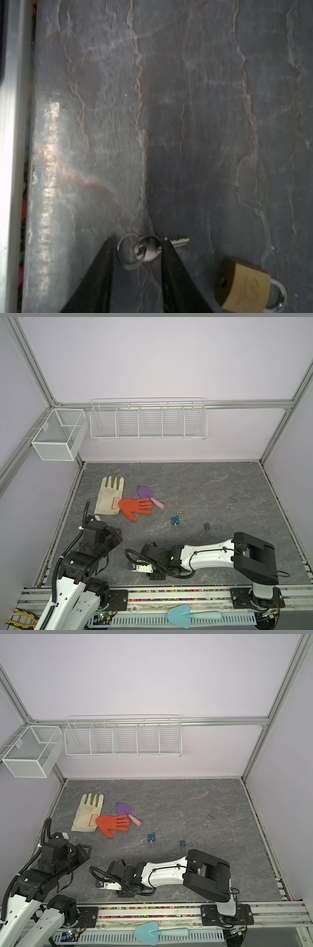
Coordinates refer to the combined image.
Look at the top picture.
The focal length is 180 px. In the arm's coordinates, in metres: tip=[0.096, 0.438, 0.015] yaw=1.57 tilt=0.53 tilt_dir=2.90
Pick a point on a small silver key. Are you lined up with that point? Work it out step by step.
Small silver key: at (150, 250)
Where the gripper would land: (133, 245)
Offset right in the picture ≈ 0.010 m
Offset up in the picture ≈ -0.003 m
Picture right, in the arm's axes = (cos(yaw), sin(yaw)) = (cos(1.57), sin(1.57)) = (0.001, 1.000)
Picture up, in the arm's axes = (-sin(yaw), cos(yaw)) = (-1.000, 0.001)
Move = offset right × picture right + offset up × picture up = 0.010 × (0.001, 1.000) + (-0.003) × (-1.000, 0.001) = (0.003, 0.010) m
Goal = tip + move = (0.096, 0.438) + (0.003, 0.010) = (0.099, 0.448) m
Length of the move = √(0.003² + 0.010²) = 0.010 m
Lined up (within 0.02 m)? 0.010 < 0.02, so yes
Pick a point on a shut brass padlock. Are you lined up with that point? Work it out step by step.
Shut brass padlock: at (243, 288)
Where the gripper would land: (133, 245)
Offset right in the picture ≈ 0.060 m
Offset up in the picture ≈ -0.021 m
Picture right, in the arm's axes = (cos(yaw), sin(yaw)) = (cos(1.57), sin(1.57)) = (0.001, 1.000)
Picture up, in the arm's axes = (-sin(yaw), cos(yaw)) = (-1.000, 0.001)
Move = offset right × picture right + offset up × picture up = 0.060 × (0.001, 1.000) + (-0.021) × (-1.000, 0.001) = (0.021, 0.060) m
Goal = tip + move = (0.096, 0.438) + (0.021, 0.060) = (0.117, 0.498) m
Length of the move = √(0.021² + 0.060²) = 0.064 m
Lined up (within 0.02 m)? 0.064 ≥ 0.02, so no
